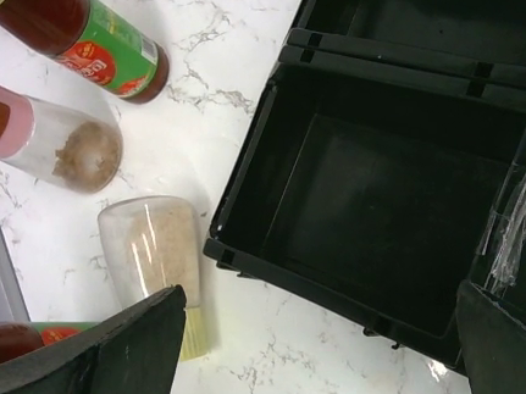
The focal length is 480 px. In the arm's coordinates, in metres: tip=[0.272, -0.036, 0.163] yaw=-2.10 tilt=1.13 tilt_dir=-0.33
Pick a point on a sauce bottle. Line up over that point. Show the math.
Sauce bottle: at (46, 11)
Spot straight below the gripper: (385, 308)
Error right in the image: about -0.195 m
Error up in the image: about 0.183 m
Image right, in the arm's axes = (cos(yaw), sin(yaw)) = (cos(-2.10), sin(-2.10)) = (-0.505, -0.863)
Image up, in the arm's axes = (-sin(yaw), cos(yaw)) = (0.863, -0.505)
Move = error right * image right + error up * image up = -0.195 * (-0.505, -0.863) + 0.183 * (0.863, -0.505) = (0.256, 0.076) m
New position = tip + move = (0.272, -0.036) + (0.256, 0.076) = (0.528, 0.040) m
Distance to move = sqrt(0.256^2 + 0.076^2) = 0.267 m
Lined up before moving (within 0.02 m)? 0.267 >= 0.02, so no
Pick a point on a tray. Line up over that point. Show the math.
Tray: at (370, 179)
Spot straight below the gripper: (385, 308)
Error right in the image: about -0.026 m
Error up in the image: about 0.087 m
Image right, in the arm's axes = (cos(yaw), sin(yaw)) = (cos(-2.10), sin(-2.10)) = (-0.505, -0.863)
Image up, in the arm's axes = (-sin(yaw), cos(yaw)) = (0.863, -0.505)
Move = error right * image right + error up * image up = -0.026 * (-0.505, -0.863) + 0.087 * (0.863, -0.505) = (0.088, -0.021) m
New position = tip + move = (0.272, -0.036) + (0.088, -0.021) = (0.360, -0.057) m
Distance to move = sqrt(0.088^2 + (-0.021)^2) = 0.090 m
Lined up before moving (within 0.02 m)? 0.090 >= 0.02, so no
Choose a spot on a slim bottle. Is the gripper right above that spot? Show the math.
Slim bottle: at (66, 148)
Spot straight below the gripper: (385, 308)
Error right in the image: about -0.242 m
Error up in the image: about 0.125 m
Image right, in the arm's axes = (cos(yaw), sin(yaw)) = (cos(-2.10), sin(-2.10)) = (-0.505, -0.863)
Image up, in the arm's axes = (-sin(yaw), cos(yaw)) = (0.863, -0.505)
Move = error right * image right + error up * image up = -0.242 * (-0.505, -0.863) + 0.125 * (0.863, -0.505) = (0.230, 0.146) m
New position = tip + move = (0.272, -0.036) + (0.230, 0.146) = (0.502, 0.110) m
Distance to move = sqrt(0.230^2 + 0.146^2) = 0.272 m
Lined up (within 0.02 m)? 0.272 >= 0.02, so no
